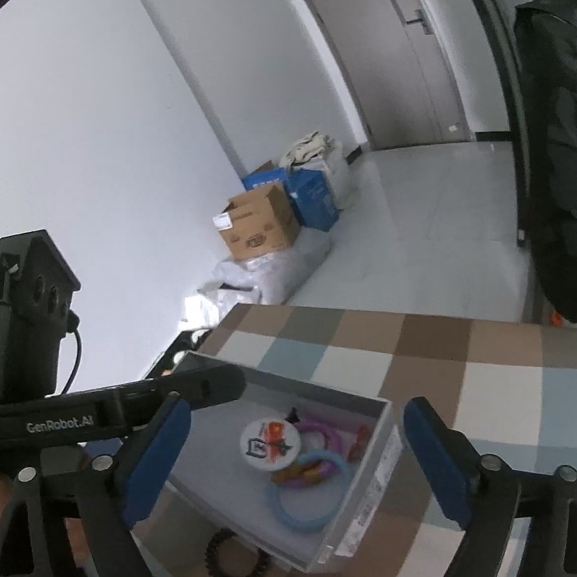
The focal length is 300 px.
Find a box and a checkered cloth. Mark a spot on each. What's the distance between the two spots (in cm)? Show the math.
Box: at (259, 223), depth ≈ 106.4 cm
Checkered cloth: at (543, 399), depth ≈ 15.0 cm
Gap in the image plane ≈ 50.9 cm
Depth gap = 106.4 - 15.0 = 91.4 cm
Distance = √(gap in the image plane² + depth gap²) = √(50.9² + 91.4²) = 104.6 cm
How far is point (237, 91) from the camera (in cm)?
116.8
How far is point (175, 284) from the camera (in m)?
1.075
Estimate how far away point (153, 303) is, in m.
1.011
